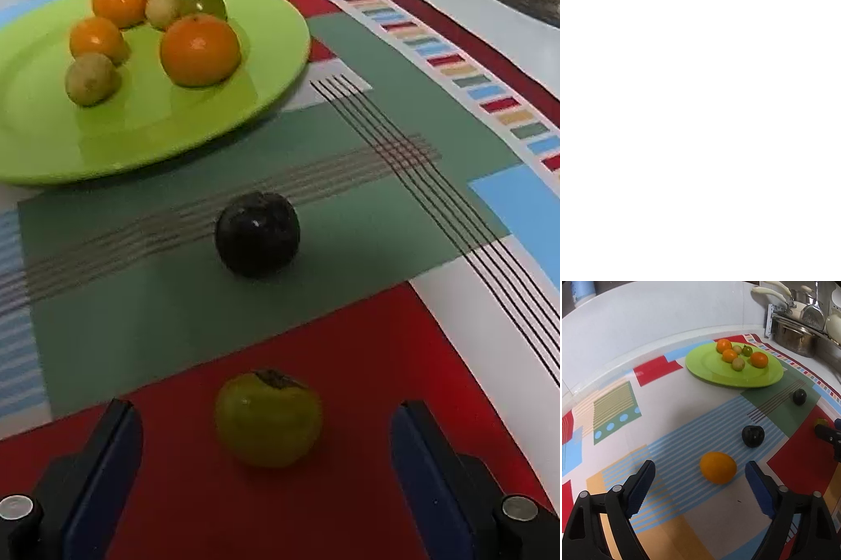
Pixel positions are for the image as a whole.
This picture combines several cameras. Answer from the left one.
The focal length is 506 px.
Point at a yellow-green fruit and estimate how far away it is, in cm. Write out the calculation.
Location: (269, 418)
Opposite edges: (213, 418), (322, 418)
Size in the image = 322 − 213 = 109 px
Actual size ≈ 2.9 cm
Depth = focal length × actual size ÷ size in the image = 506 × 2.9 ÷ 109 = 13.5 cm
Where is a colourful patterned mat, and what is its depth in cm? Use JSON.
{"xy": [546, 218], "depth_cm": 19.5}
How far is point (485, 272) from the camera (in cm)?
17.8
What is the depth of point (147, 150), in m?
0.197
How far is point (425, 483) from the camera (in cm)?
8.9
